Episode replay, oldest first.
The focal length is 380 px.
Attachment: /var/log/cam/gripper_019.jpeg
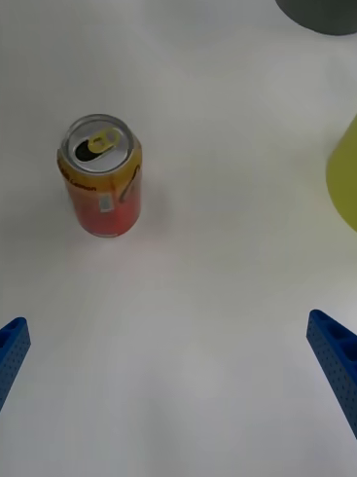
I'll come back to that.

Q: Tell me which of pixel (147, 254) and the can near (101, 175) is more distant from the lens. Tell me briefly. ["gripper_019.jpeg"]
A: I'd go with pixel (147, 254).
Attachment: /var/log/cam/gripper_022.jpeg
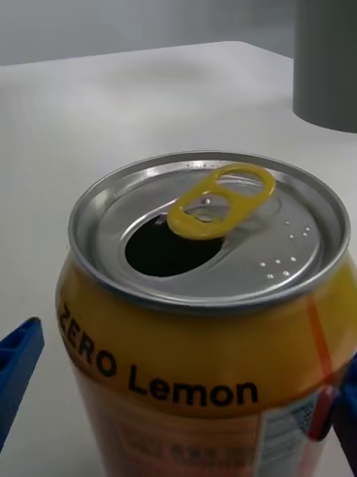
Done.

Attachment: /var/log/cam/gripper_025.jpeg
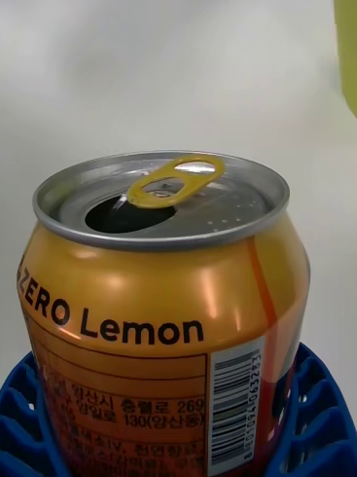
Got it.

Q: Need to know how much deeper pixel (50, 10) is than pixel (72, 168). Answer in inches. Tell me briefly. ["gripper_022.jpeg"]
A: Pixel (50, 10) is farther by 39.1 inches.
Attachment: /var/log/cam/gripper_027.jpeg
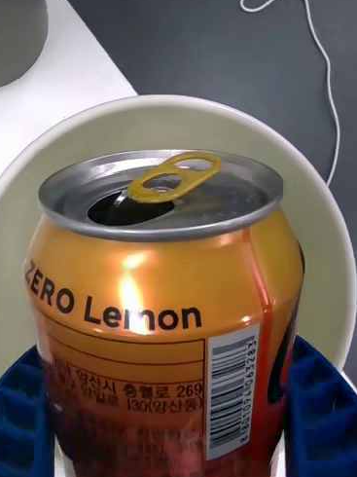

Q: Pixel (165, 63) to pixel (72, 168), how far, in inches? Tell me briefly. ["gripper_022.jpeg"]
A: Just about 19.5 inches.
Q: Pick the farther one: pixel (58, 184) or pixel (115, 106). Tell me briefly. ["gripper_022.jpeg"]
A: Probably pixel (115, 106).
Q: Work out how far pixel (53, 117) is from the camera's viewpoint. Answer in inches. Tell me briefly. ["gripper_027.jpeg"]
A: About 16.2 inches.
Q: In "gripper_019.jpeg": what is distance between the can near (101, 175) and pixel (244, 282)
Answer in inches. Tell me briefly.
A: About 7.3 inches.
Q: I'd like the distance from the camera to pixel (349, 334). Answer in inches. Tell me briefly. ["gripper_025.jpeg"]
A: Depth: 11.2 inches.
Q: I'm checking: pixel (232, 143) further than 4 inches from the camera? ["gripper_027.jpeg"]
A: yes
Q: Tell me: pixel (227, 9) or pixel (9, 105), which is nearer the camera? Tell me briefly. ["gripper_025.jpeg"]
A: Closer: pixel (227, 9)
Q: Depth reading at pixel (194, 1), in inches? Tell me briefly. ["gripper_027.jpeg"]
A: It's about 30.5 inches away.
